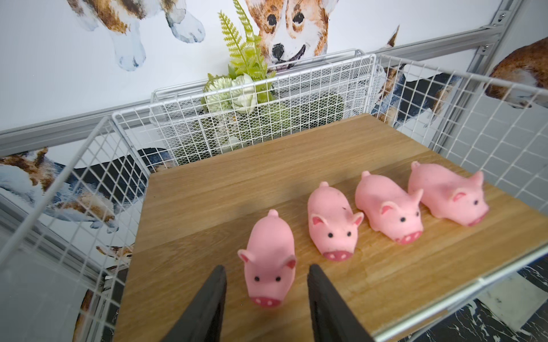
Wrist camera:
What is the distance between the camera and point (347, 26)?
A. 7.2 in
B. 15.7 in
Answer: B. 15.7 in
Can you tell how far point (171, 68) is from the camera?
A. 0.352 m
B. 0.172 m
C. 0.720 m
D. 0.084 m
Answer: A. 0.352 m
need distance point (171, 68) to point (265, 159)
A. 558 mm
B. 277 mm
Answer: B. 277 mm
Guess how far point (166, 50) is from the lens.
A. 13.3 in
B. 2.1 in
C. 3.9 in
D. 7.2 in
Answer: A. 13.3 in
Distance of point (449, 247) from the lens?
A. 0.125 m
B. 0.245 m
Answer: A. 0.125 m
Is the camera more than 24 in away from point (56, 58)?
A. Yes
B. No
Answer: B. No
